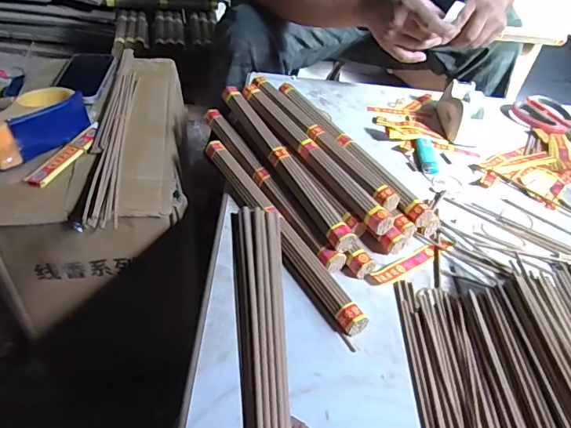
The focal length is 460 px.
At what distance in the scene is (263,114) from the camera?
641mm

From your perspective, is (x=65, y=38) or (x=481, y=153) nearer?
(x=481, y=153)

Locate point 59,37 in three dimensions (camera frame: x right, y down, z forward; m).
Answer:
(-0.771, -0.603, 1.569)

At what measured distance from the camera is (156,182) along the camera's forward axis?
2.037 feet

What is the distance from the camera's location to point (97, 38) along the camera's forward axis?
158.5cm

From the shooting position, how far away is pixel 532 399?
0.393 m

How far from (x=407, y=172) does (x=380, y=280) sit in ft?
0.695

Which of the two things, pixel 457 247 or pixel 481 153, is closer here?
pixel 457 247

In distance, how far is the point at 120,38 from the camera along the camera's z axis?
1.188 meters

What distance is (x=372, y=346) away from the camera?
0.444 meters

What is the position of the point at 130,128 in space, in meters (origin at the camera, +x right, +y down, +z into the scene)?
(-0.232, -0.129, 0.689)

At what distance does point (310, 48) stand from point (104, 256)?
24.95 inches

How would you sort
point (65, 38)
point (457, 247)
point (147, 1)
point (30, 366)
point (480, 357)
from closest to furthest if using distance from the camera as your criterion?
1. point (480, 357)
2. point (457, 247)
3. point (30, 366)
4. point (147, 1)
5. point (65, 38)

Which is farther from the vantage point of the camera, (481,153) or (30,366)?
(30,366)

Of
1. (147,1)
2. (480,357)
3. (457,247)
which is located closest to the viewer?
(480,357)

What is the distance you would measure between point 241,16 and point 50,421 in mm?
780

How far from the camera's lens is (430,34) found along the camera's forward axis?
69.0cm

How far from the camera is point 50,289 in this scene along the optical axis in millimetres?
659

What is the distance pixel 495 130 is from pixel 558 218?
204 mm

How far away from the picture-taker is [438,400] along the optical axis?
405 millimetres

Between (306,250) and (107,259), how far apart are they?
1.013 feet

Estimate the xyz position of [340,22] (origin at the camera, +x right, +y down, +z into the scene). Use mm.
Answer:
(92, -320, 768)

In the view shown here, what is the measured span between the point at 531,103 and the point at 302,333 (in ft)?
2.059
